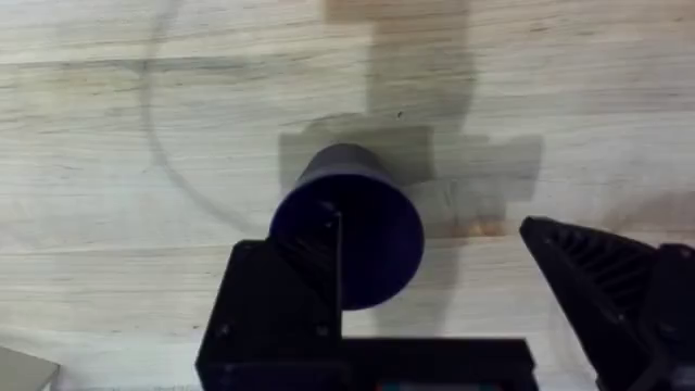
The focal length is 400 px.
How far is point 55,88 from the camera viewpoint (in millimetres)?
270

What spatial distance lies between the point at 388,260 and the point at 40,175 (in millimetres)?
265

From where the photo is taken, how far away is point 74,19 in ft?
0.836

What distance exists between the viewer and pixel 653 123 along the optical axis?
278mm

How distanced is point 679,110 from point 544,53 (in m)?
0.107

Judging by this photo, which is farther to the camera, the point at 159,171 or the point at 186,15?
the point at 159,171

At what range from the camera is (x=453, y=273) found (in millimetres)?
320

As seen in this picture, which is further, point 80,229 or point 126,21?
point 80,229

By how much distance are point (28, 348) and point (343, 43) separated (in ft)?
1.216

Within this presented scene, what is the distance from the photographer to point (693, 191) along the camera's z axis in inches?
11.64

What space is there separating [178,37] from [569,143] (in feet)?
0.915

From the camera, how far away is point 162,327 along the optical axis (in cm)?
33.8

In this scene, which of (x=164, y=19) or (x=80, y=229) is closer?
(x=164, y=19)

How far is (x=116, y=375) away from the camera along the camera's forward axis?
35.7 centimetres

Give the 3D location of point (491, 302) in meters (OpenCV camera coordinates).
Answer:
(0.123, 0.086, 0.330)

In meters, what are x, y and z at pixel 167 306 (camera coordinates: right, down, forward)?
(-0.148, 0.090, 0.330)

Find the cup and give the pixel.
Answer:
(364, 223)

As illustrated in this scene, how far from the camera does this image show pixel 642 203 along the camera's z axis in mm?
299
